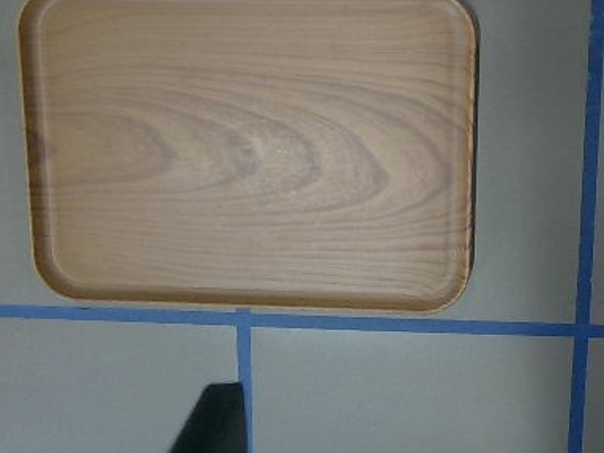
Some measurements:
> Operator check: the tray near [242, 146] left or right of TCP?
Left.
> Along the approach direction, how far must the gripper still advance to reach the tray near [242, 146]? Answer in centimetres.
Around 34.3 centimeters.
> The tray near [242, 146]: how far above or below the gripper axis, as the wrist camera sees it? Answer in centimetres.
1.5 centimeters up.
